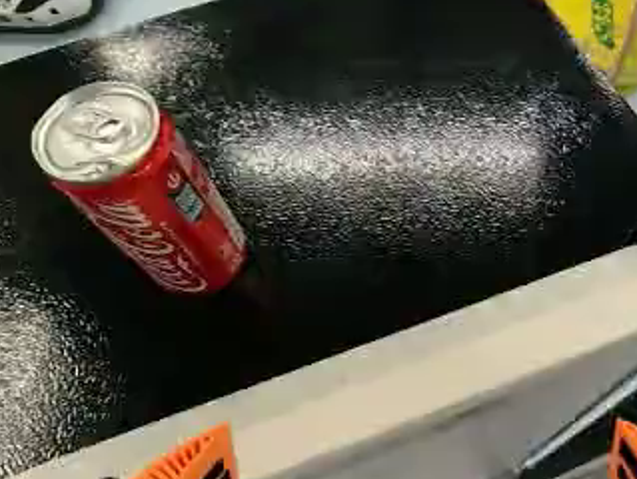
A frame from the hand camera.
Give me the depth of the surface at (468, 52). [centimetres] The camera is 37.8cm from the surface at (468, 52).
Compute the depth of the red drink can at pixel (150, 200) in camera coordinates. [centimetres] That's 24.3cm.
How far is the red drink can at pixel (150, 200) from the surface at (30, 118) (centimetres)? approx 24.5cm
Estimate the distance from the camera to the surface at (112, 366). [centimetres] Roughly 29.7cm from the viewpoint.
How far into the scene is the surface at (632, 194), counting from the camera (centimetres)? Roughly 28.0cm.
